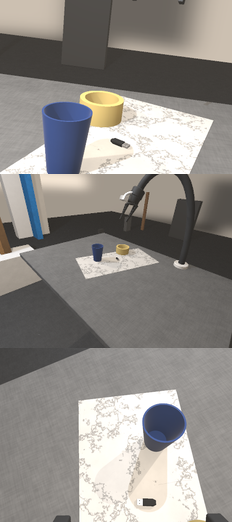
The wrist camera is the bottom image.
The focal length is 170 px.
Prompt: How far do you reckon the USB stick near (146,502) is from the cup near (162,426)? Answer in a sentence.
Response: The distance of the USB stick near (146,502) from the cup near (162,426) is about 16.2 centimetres.

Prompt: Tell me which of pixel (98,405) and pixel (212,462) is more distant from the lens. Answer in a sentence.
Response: Comparing pixel (98,405) with pixel (212,462), the object at greater depth is pixel (98,405).

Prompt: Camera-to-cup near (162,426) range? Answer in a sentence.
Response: Looking through the camera, the cup near (162,426) is about 37.1 centimetres away.

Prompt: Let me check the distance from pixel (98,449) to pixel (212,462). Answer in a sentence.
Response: The direct distance between pixel (98,449) and pixel (212,462) works out to 25.0 centimetres.

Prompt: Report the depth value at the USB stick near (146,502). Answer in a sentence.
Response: The camera sees the USB stick near (146,502) at a depth of 34.0 centimetres.

